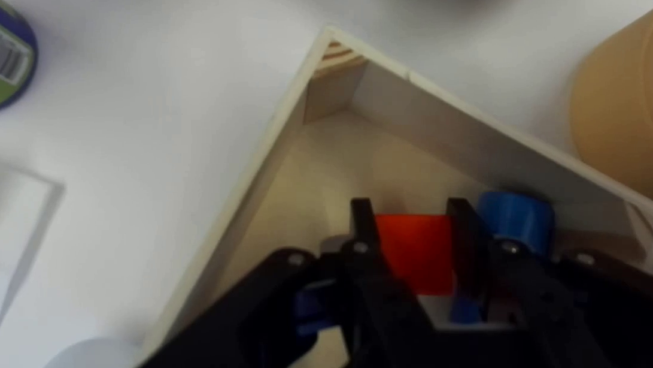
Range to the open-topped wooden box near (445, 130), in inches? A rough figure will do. Roughly 6 in from the viewpoint.
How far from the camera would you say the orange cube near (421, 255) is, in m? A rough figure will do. I'd estimate 0.16 m.
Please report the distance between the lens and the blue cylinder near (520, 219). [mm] Estimated at 172 mm.
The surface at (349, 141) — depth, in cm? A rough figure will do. Around 20 cm.
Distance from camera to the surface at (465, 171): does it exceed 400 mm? nope
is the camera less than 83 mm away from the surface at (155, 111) nope
